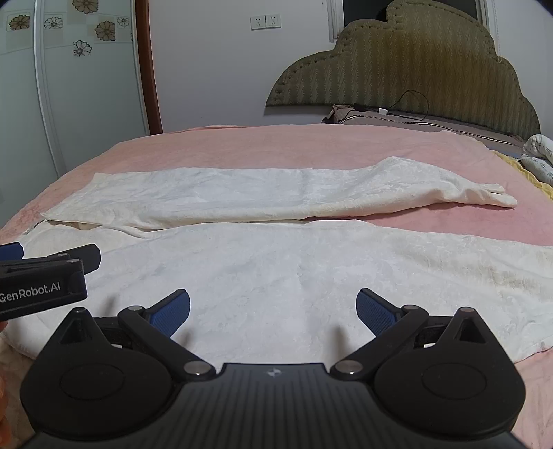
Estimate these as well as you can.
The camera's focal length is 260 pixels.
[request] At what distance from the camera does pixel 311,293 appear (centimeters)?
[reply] 20.3 centimeters.
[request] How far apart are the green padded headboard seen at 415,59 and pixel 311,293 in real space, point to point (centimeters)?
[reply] 146.8 centimeters.
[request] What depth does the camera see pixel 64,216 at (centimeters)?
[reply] 31.9 centimeters.
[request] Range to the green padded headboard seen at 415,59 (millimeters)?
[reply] 997 millimeters.
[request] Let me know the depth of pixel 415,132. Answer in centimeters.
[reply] 67.3 centimeters.
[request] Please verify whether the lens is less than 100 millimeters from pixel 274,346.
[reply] No.
